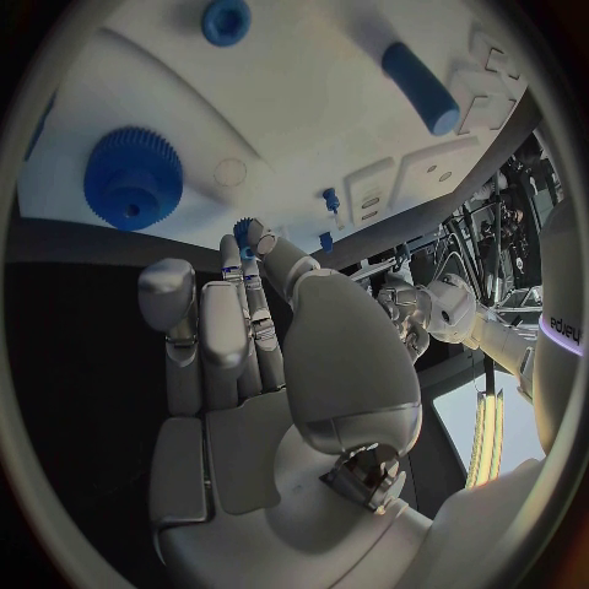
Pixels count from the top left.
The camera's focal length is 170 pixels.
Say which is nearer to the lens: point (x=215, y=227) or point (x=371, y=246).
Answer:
Point (x=215, y=227).
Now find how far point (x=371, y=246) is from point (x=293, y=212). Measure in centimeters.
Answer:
35.7 cm.
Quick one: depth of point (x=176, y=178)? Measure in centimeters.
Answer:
6.8 cm.
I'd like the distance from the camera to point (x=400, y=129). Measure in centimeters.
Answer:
9.1 cm.
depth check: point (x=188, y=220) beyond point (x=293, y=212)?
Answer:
No.
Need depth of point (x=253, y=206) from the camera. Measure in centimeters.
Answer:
14.3 cm.
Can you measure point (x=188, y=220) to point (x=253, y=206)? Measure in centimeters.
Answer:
6.0 cm.
